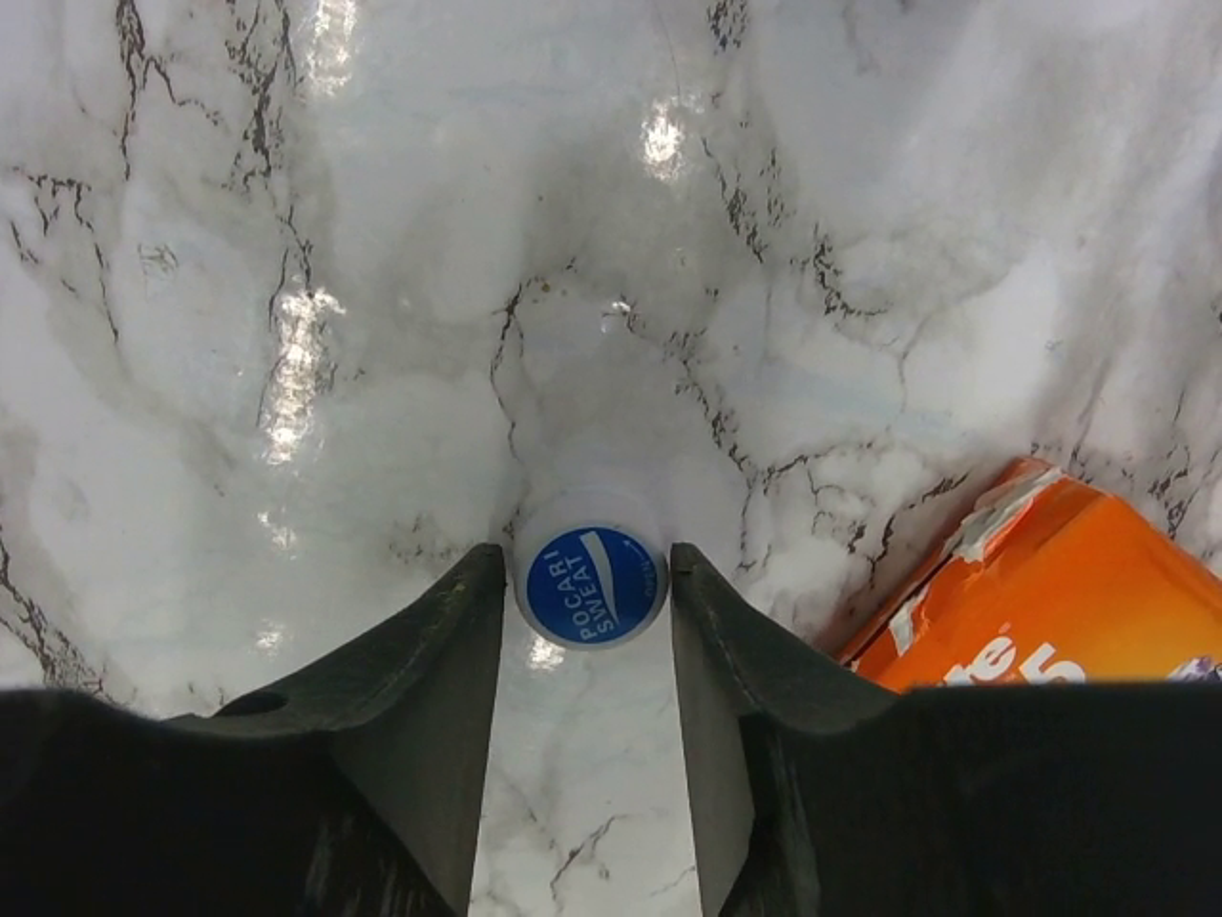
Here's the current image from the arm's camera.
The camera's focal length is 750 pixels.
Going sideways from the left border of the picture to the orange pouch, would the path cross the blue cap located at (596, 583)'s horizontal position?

yes

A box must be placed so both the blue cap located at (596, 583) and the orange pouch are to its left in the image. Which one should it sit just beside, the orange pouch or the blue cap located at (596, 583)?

the orange pouch

